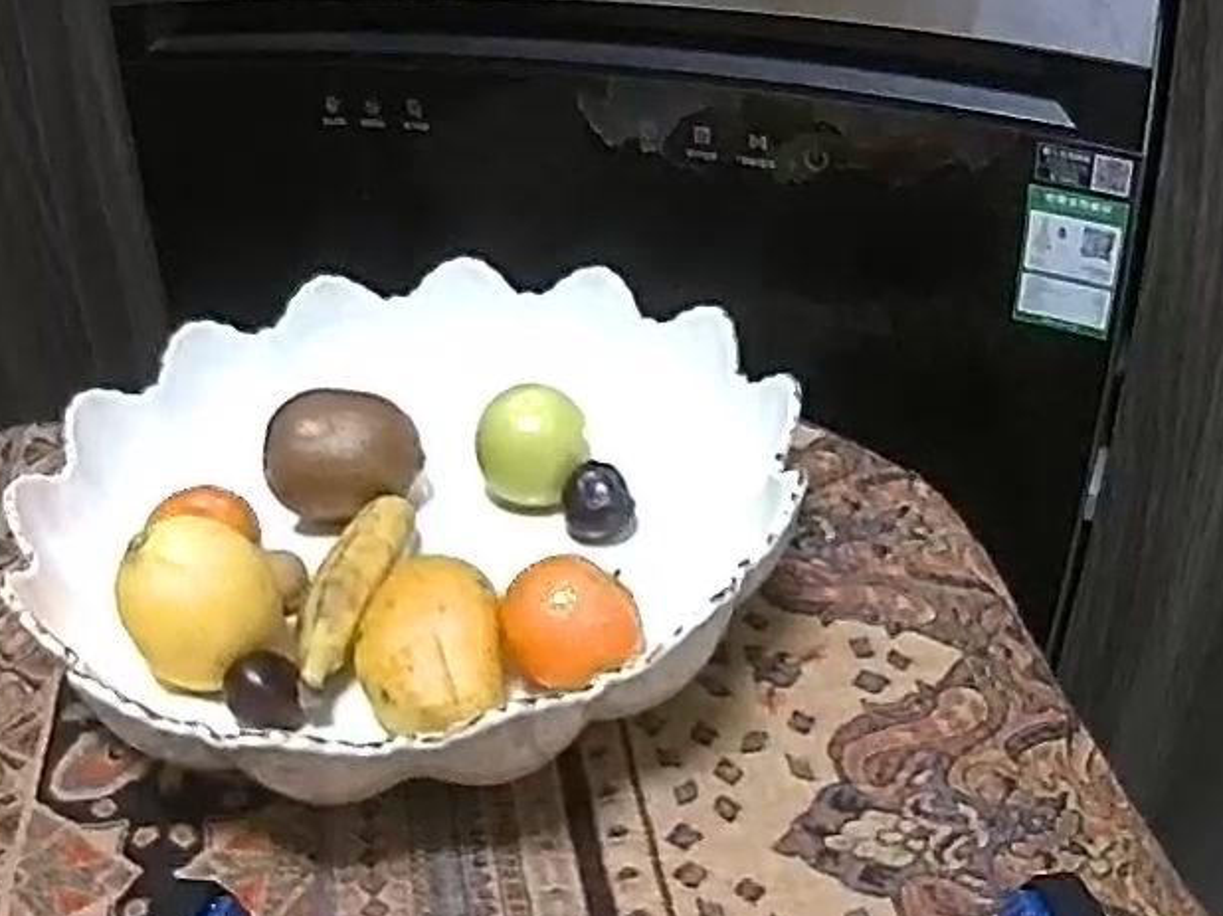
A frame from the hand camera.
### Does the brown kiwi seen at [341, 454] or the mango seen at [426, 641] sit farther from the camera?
The brown kiwi, I'd say.

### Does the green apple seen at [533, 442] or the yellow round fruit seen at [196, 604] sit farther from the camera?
The green apple, I'd say.

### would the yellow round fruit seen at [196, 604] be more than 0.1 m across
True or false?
false

